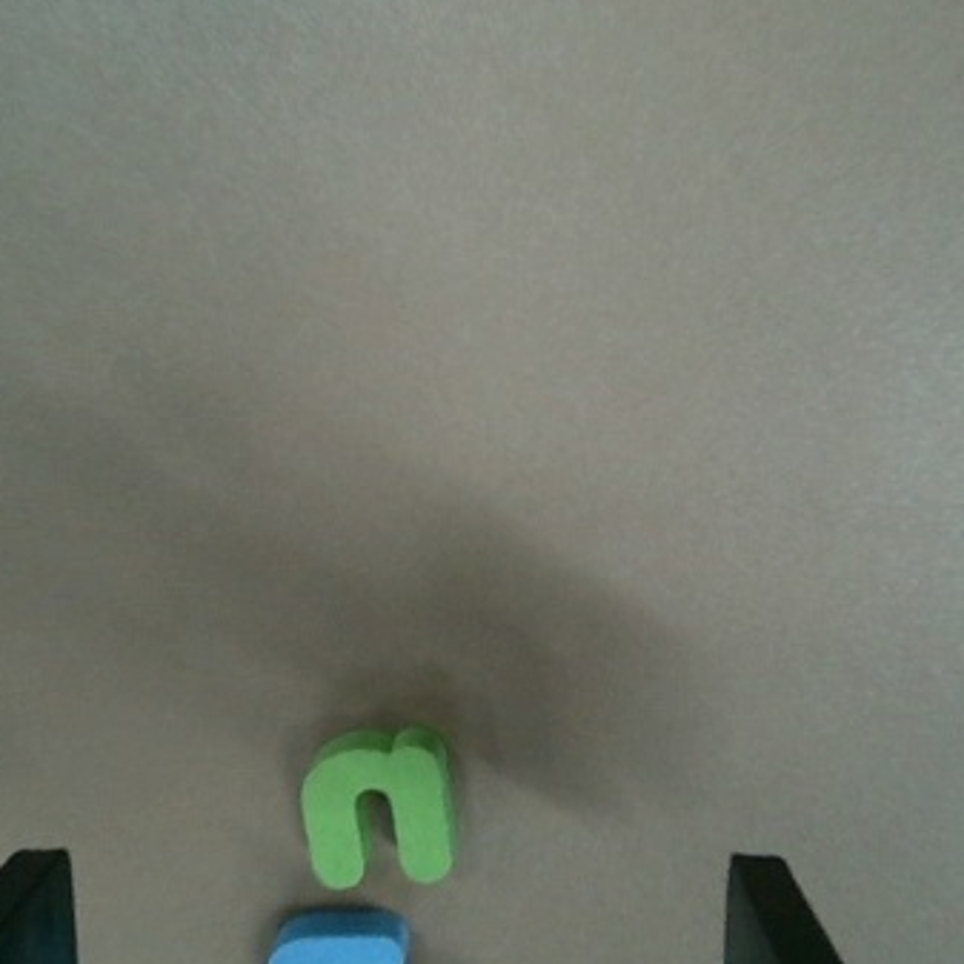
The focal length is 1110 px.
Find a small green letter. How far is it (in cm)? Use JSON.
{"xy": [407, 770], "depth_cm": 17.5}
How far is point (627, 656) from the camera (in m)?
0.177
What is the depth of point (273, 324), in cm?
16.9
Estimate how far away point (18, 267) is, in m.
0.170
